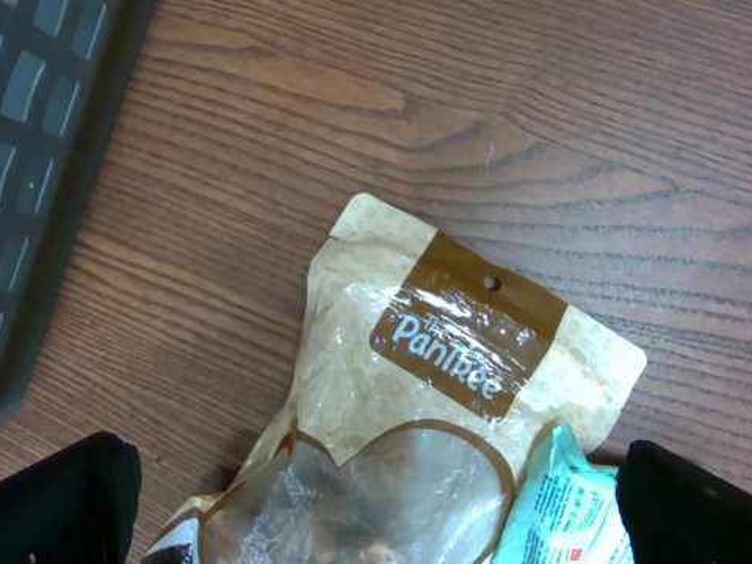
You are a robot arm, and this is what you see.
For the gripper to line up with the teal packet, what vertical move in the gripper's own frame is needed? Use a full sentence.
For the arm to point straight at the teal packet, its up/down shift in the gripper's own frame is 4.2 inches down.
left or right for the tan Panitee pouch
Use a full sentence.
The lateral correction needed for the tan Panitee pouch is to the right.
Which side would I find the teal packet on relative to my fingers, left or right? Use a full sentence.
To reach the teal packet, the hand has to go right.
